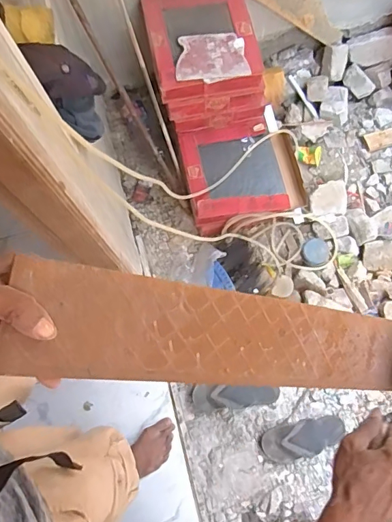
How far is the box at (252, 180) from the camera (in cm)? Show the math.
Edge pixels: (186, 186), (297, 159)
Real size ~ 38.1 cm
Apparent size = sqrt((297 - 186)**2 + (186 - 159)**2) = 114 px
Focal length ~ 450 px
Distance = focal length * real size / apparent size = 450 * 38.1 / 114 = 150.4 cm
